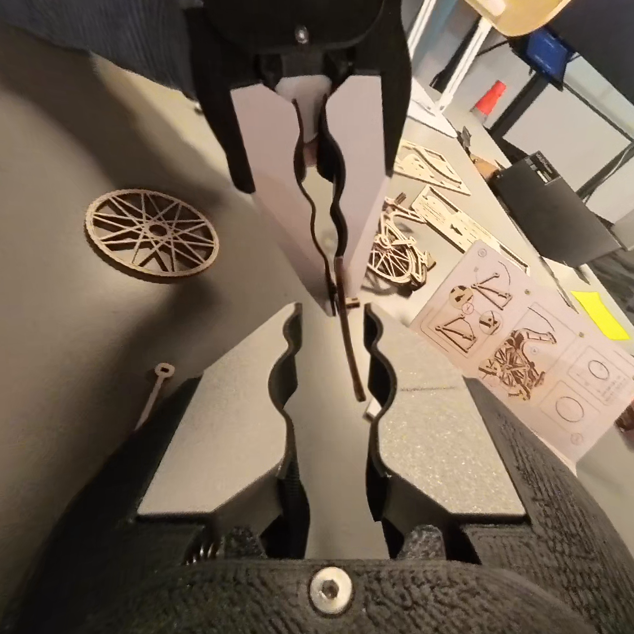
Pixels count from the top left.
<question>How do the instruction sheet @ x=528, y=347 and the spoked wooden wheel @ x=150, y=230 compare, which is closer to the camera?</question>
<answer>The spoked wooden wheel</answer>
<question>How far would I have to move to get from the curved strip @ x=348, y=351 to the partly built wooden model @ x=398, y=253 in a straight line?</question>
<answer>6.2 in</answer>
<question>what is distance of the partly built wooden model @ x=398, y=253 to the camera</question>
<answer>11.8 in</answer>
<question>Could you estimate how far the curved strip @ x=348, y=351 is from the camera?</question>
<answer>6.5 in</answer>
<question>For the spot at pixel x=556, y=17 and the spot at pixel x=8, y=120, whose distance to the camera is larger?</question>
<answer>The spot at pixel x=556, y=17</answer>
